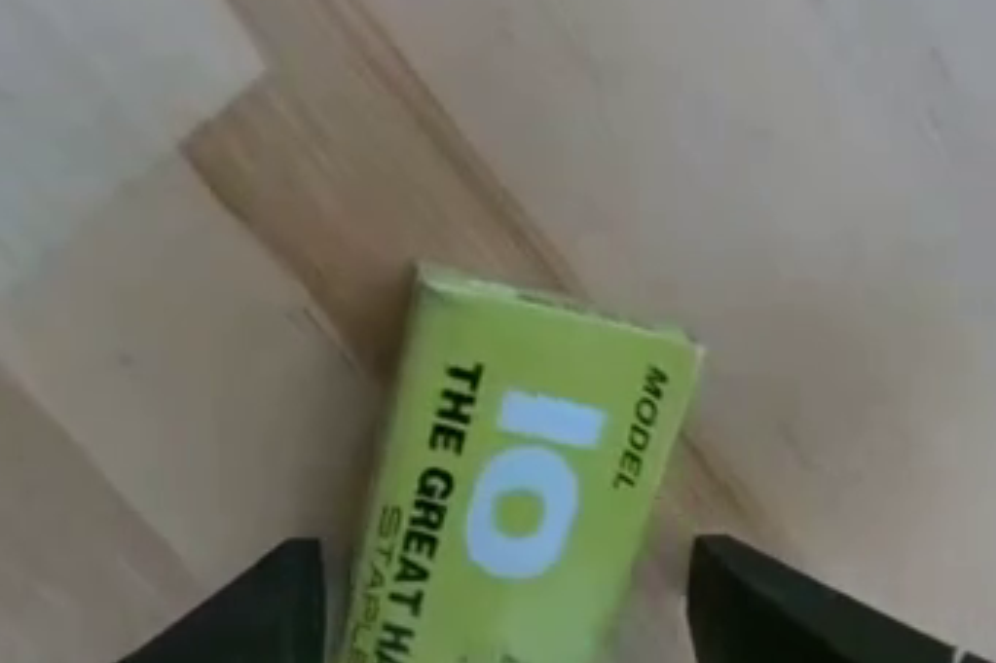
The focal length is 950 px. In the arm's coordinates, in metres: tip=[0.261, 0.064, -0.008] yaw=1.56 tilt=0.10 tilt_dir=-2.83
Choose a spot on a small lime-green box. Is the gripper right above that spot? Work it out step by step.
Small lime-green box: at (544, 386)
Going straight down, the gripper lands at: (531, 592)
Gap right in the image ≈ 0.000 m
Gap up in the image ≈ 0.027 m
Image right, in the arm's axes = (cos(yaw), sin(yaw)) = (cos(1.56), sin(1.56)) = (0.011, 1.000)
Image up, in the arm's axes = (-sin(yaw), cos(yaw)) = (-1.000, 0.011)
Move = gap right × image right + gap up × image up = 0.000 × (0.011, 1.000) + 0.027 × (-1.000, 0.011) = (-0.027, 0.000) m
New position = tip + move = (0.261, 0.064) + (-0.027, 0.000) = (0.234, 0.064) m
Length of the move = √((-0.027)² + 0.000²) = 0.027 m
Lined up (within 0.02 m)? 0.027 ≥ 0.02, so no
